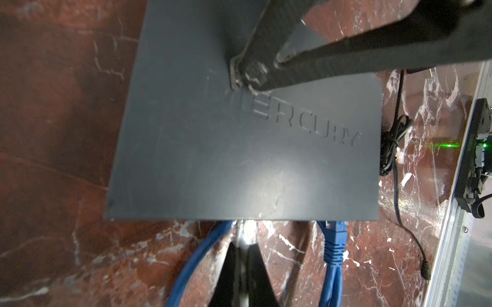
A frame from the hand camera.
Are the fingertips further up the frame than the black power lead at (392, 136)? no
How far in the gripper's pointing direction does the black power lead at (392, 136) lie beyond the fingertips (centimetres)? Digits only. 10.0
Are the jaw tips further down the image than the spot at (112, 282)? no
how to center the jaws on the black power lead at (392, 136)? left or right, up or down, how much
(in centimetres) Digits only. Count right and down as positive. [15.2, -2.3]
